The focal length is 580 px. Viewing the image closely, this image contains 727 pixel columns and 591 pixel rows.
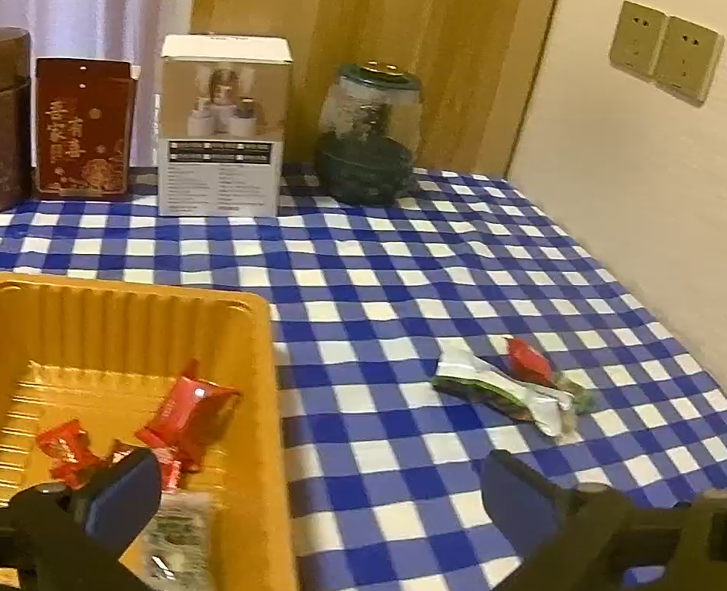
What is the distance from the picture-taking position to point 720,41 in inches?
19.94

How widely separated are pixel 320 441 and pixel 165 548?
5.66 inches

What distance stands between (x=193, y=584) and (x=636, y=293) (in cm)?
61.0

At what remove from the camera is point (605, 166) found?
709mm

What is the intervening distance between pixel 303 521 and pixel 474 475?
128mm

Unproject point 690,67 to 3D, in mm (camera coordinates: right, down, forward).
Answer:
(380, -264, 553)

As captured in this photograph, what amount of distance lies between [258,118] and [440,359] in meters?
0.310

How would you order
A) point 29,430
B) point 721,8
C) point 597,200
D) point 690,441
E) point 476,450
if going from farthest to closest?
1. point 597,200
2. point 721,8
3. point 690,441
4. point 476,450
5. point 29,430

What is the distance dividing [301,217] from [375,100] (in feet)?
0.528

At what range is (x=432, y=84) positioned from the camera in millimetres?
775

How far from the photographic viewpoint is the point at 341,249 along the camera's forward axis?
61.8 cm

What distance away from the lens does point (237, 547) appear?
0.942 ft

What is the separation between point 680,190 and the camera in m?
0.596

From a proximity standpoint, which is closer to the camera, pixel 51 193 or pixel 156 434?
pixel 156 434

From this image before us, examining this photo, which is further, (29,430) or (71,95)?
(71,95)

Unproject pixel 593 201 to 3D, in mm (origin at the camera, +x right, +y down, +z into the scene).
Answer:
(313, -129, 736)

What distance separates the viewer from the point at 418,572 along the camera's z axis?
0.317 meters

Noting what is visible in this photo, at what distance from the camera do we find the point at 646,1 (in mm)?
600

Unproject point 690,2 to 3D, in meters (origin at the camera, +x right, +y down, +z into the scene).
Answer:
(0.390, -0.345, 0.538)

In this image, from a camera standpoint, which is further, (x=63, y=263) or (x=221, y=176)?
(x=221, y=176)

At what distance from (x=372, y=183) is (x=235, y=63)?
230 millimetres

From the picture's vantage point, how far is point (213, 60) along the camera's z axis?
1.732 feet

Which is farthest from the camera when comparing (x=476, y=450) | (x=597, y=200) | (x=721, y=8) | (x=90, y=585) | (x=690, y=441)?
(x=597, y=200)
